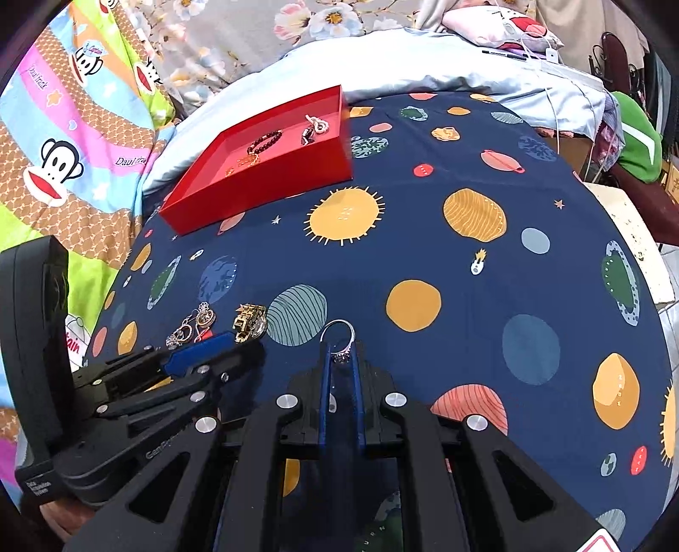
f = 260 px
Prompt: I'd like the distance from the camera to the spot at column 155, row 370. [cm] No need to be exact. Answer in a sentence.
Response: Seen from the camera, the spot at column 155, row 370 lies at a depth of 14 cm.

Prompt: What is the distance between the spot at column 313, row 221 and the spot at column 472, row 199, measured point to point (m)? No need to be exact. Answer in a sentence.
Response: The straight-line distance between the spot at column 313, row 221 and the spot at column 472, row 199 is 0.14 m.

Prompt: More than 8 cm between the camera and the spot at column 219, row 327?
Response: yes

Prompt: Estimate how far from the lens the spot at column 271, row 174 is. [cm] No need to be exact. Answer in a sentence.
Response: The distance from the camera to the spot at column 271, row 174 is 24 cm.

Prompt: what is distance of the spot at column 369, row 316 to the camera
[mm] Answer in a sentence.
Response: In this image, the depth of the spot at column 369, row 316 is roughly 164 mm.

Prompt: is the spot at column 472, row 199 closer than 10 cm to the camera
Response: no

